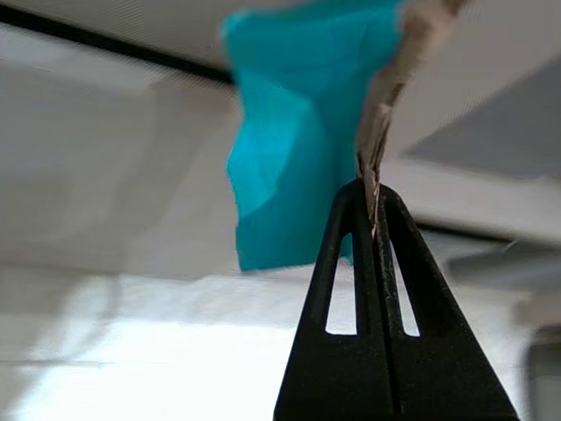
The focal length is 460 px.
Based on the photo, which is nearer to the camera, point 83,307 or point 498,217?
point 498,217

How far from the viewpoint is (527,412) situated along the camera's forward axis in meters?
0.94

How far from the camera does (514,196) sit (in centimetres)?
49.1

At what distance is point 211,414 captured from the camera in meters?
0.74

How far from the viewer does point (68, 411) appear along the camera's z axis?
2.287ft

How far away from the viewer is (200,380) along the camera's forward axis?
2.434 ft

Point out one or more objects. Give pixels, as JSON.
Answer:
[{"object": "teal wrapper", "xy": [298, 125]}]

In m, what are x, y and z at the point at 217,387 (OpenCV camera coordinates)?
(-0.100, 0.283, 0.747)

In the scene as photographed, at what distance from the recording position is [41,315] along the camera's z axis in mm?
696

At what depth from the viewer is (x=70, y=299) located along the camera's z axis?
2.336 ft

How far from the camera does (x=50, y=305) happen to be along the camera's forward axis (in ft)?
2.31

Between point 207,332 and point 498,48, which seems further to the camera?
point 207,332

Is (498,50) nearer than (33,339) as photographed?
Yes

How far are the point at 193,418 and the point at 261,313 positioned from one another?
0.635 ft

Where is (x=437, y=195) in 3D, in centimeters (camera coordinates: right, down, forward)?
(15.6, -1.4, 44.5)

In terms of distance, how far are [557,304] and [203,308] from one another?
71.9cm

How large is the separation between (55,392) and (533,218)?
69.1 cm

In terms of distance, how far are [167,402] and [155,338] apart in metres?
0.10
